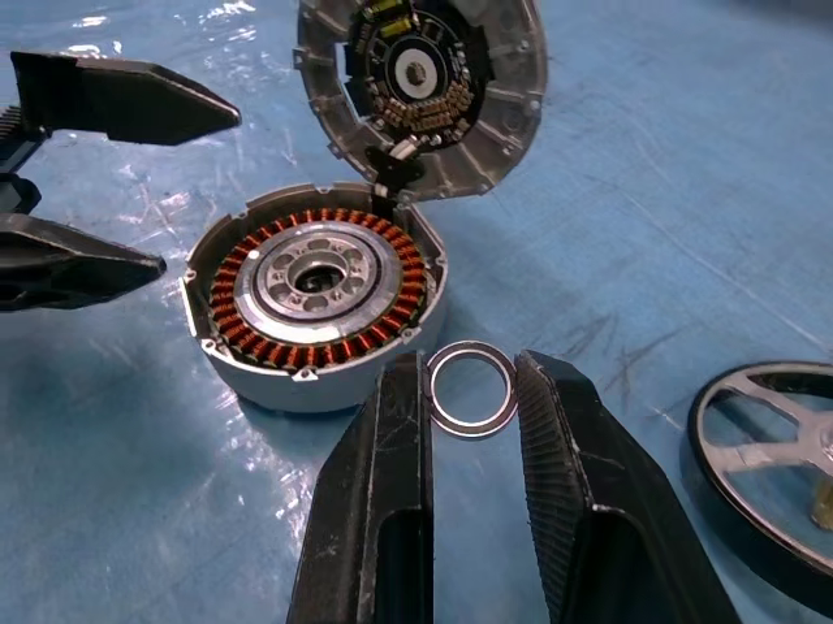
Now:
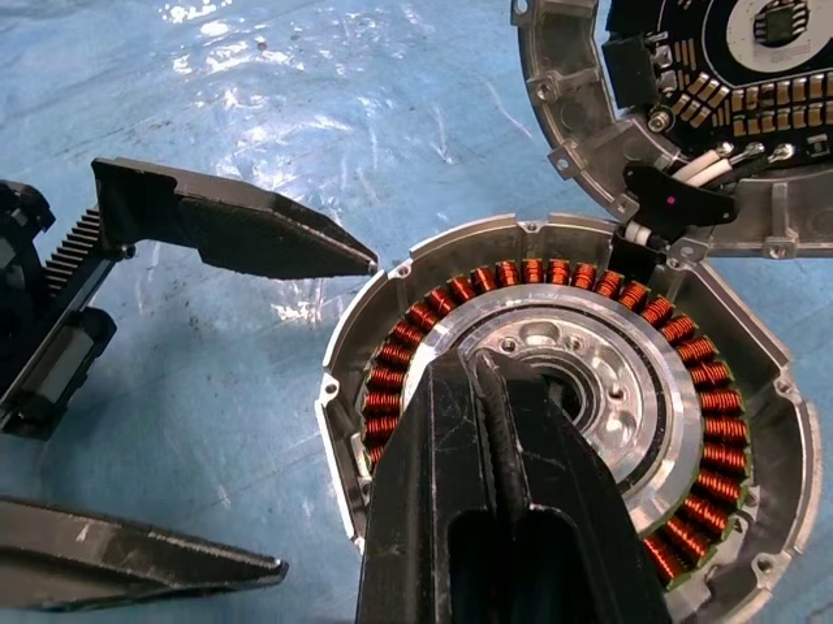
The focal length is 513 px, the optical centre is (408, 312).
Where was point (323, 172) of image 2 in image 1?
[202, 174]
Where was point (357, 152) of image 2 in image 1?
[228, 160]
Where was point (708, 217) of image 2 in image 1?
[410, 176]
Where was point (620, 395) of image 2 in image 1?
[358, 270]
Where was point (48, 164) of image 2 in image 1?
out of view
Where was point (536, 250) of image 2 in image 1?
[328, 204]
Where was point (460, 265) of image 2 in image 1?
[280, 214]
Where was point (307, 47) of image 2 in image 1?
hidden
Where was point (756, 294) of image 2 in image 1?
[476, 235]
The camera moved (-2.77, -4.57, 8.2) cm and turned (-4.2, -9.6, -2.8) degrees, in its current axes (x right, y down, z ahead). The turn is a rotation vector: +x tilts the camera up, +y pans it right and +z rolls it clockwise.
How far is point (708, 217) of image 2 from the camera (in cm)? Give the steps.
In image 1: (410, 176)
Lens distortion: small
Without the rotation = (410, 176) rotated by (4.2, 9.6, 2.8) degrees = (506, 135)
Parallax in x = 506 - 708 = -202 px
Pixels from centre = 506 - 408 = 98 px
Depth = (focal length * move right - pixels from centre * move ahead) / parallax = (513 * (-2.77) - 98 * 8.2) / (-202) = (-1421.01 - 803.6) / (-202) = -2224.61 / (-202) = 11.0 cm
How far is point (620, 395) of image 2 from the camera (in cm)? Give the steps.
In image 1: (358, 270)
Lens distortion: small
Without the rotation = (358, 270) rotated by (4.2, 9.6, 2.8) degrees = (447, 232)
Parallax in x = 447 - 620 = -173 px
Pixels from centre = 447 - 408 = 39 px
Depth = (focal length * move right - pixels from centre * move ahead) / parallax = (513 * (-2.77) - 39 * 8.2) / (-173) = (-1421.01 - 319.8) / (-173) = -1740.81 / (-173) = 10.1 cm
